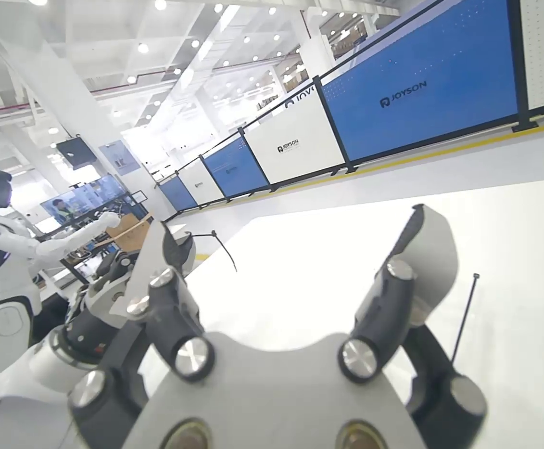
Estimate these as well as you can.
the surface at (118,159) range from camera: 4.69 m
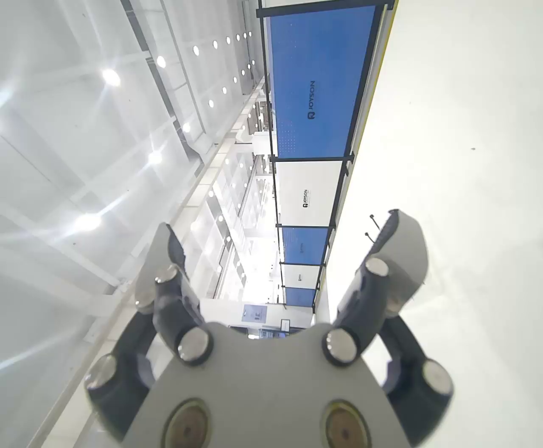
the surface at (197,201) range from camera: 4.99 m
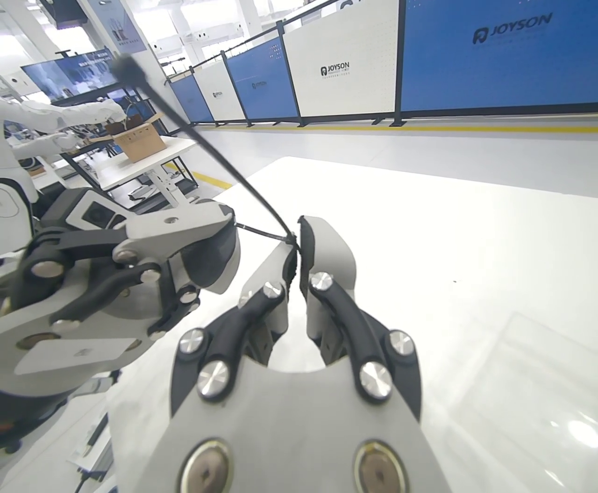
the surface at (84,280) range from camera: 0.09 m
